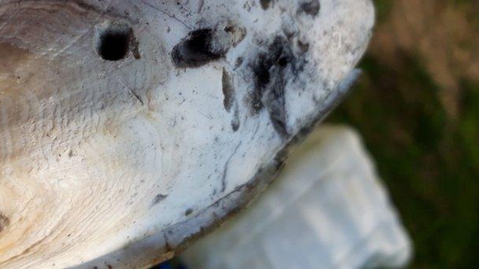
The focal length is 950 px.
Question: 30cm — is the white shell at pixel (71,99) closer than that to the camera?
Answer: Yep

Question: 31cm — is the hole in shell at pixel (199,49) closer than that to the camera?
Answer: Yep

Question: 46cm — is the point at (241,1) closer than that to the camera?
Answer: Yep

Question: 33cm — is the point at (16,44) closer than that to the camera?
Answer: Yep

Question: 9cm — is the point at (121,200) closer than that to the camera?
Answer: Nope

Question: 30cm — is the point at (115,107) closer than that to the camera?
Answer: Yep

